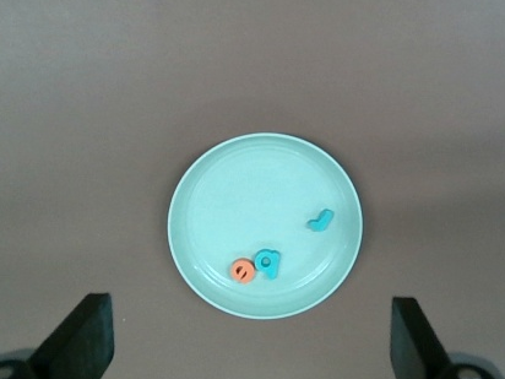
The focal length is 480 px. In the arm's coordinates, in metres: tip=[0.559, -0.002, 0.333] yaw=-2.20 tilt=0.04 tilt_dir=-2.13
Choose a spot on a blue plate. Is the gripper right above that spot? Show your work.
Blue plate: pixel (266, 190)
Where the gripper would land: (262, 155)
Gap right in the image ≈ 0.003 m
Gap up in the image ≈ -0.038 m
Image right, in the arm's axes = (cos(yaw), sin(yaw)) = (cos(-2.20), sin(-2.20)) = (-0.589, -0.808)
Image up, in the arm's axes = (-sin(yaw), cos(yaw)) = (0.808, -0.589)
Move = gap right · image right + gap up · image up = 0.003 · (-0.589, -0.808) + (-0.038) · (0.808, -0.589) = (-0.032, 0.020) m
New position = tip + move = (0.559, -0.002) + (-0.032, 0.020) = (0.527, 0.018) m
Length of the move = √((-0.032)² + 0.020²) = 0.038 m
Lined up (within 0.02 m)? 0.038 ≥ 0.02, so no
